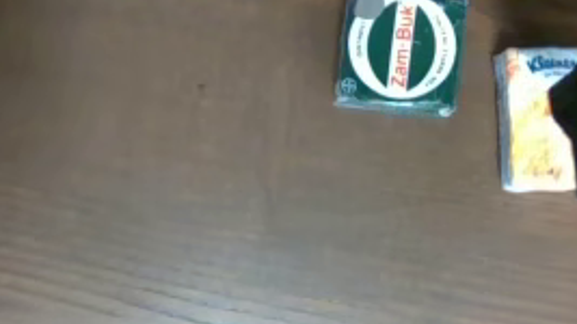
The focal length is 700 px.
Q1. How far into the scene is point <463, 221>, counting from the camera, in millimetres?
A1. 372 millimetres.

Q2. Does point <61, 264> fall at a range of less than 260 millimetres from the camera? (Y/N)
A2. N.

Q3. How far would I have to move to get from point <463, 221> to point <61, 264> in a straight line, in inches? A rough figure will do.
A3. 8 inches.

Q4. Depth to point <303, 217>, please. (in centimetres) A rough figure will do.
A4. 38 centimetres.

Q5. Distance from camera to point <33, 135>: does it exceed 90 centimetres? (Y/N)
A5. N.

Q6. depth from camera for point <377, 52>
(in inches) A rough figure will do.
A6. 14 inches.

